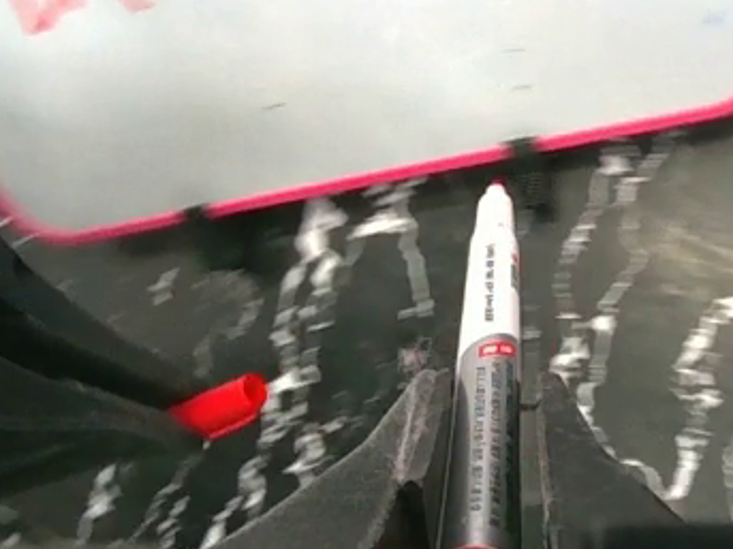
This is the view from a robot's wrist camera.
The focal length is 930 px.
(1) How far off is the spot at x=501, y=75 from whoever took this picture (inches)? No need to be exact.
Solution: 14
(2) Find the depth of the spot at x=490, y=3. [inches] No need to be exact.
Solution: 13
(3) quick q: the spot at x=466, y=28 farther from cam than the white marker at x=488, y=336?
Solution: Yes.
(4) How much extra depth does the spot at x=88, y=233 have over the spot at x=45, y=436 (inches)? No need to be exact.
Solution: 7
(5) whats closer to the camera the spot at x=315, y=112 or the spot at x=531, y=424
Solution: spot at x=531, y=424
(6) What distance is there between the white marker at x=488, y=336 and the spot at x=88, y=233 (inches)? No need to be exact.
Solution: 14
